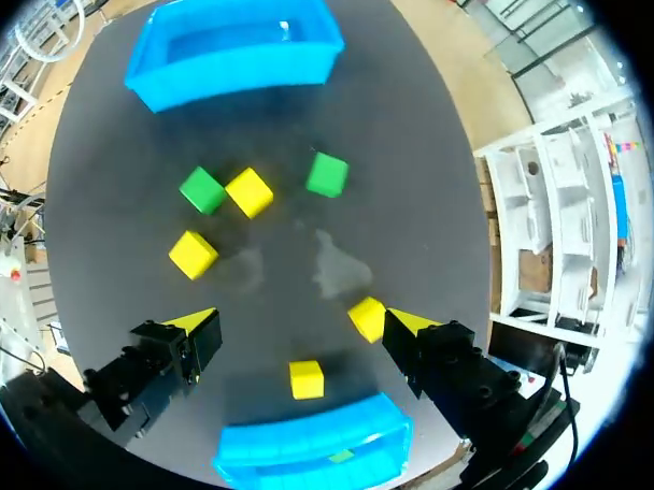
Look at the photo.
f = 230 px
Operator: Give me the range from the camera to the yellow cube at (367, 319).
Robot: Somewhere near 0.208 m.
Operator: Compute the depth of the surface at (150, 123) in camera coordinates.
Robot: About 0.180 m.
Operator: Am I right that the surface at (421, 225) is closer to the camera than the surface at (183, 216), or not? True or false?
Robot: false
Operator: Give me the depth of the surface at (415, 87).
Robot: Roughly 0.253 m from the viewpoint.
